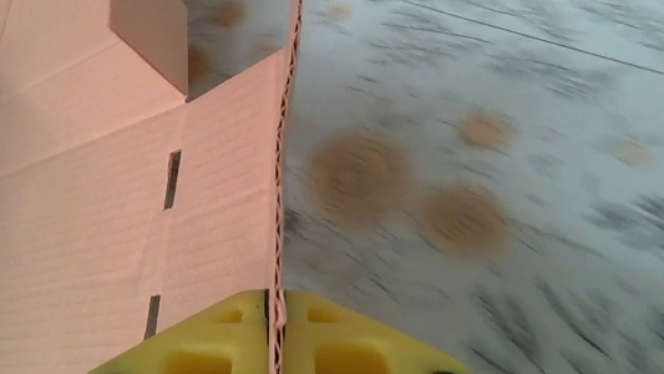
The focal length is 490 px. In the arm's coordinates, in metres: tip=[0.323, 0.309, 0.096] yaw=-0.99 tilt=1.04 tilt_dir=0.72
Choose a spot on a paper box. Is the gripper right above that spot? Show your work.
Paper box: at (106, 196)
Spot straight below the gripper: (332, 372)
Error right in the image ≈ -0.068 m
Error up in the image ≈ 0.053 m
Image right, in the arm's axes = (cos(yaw), sin(yaw)) = (cos(-0.99), sin(-0.99)) = (0.549, -0.836)
Image up, in the arm's axes = (-sin(yaw), cos(yaw)) = (0.836, 0.549)
Move = error right * image right + error up * image up = -0.068 * (0.549, -0.836) + 0.053 * (0.836, 0.549) = (0.007, 0.086) m
New position = tip + move = (0.323, 0.309) + (0.007, 0.086) = (0.330, 0.395) m
Distance to move = sqrt(0.007^2 + 0.086^2) = 0.086 m
Lined up (within 0.02 m)? 0.086 >= 0.02, so no
